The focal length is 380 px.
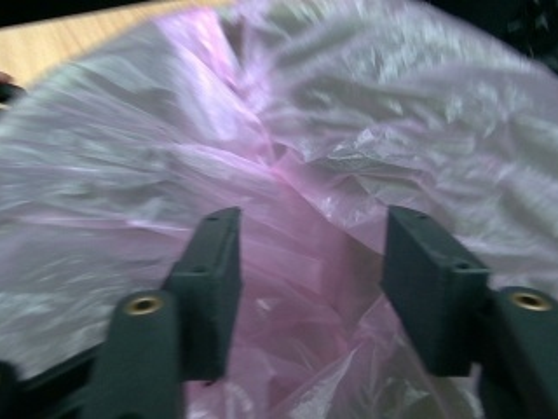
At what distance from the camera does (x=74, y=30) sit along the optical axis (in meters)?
0.44

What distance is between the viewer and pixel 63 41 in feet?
1.41

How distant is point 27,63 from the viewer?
0.41 metres

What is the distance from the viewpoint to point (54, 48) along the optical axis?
0.42 m

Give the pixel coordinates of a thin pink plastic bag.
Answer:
(176, 175)

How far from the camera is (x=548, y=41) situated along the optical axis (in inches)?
60.62

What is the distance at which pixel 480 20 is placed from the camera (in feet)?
4.34

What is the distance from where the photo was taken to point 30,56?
414 millimetres
